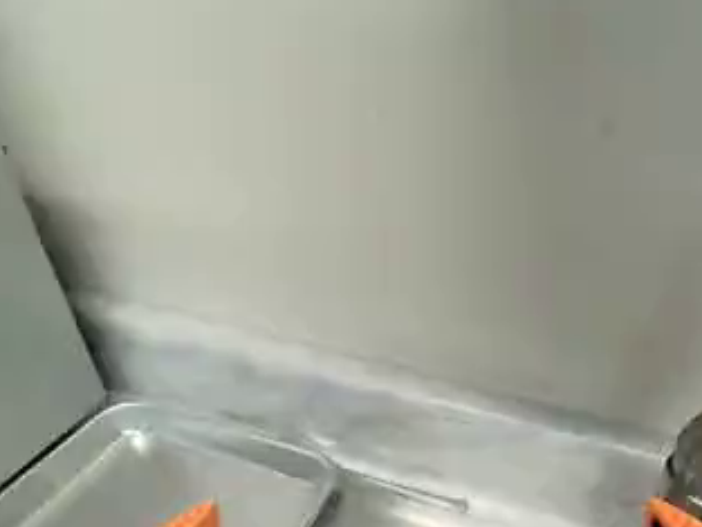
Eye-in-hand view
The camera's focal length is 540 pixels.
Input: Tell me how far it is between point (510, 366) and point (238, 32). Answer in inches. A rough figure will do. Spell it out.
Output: eleven inches
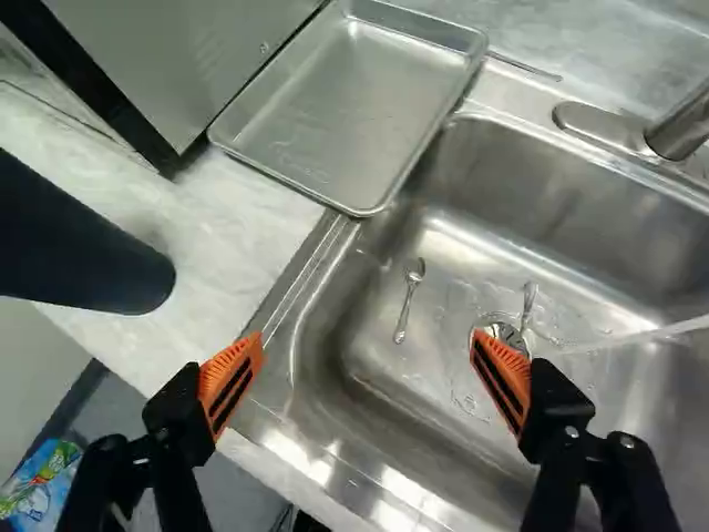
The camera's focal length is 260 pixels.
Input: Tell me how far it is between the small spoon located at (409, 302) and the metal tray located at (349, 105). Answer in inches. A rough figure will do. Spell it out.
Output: twelve inches
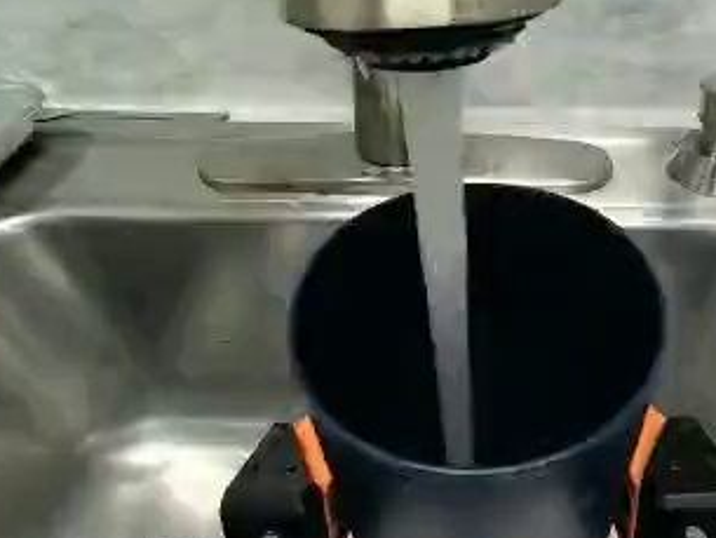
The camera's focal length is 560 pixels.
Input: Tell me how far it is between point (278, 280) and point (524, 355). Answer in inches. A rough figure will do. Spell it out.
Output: nine inches
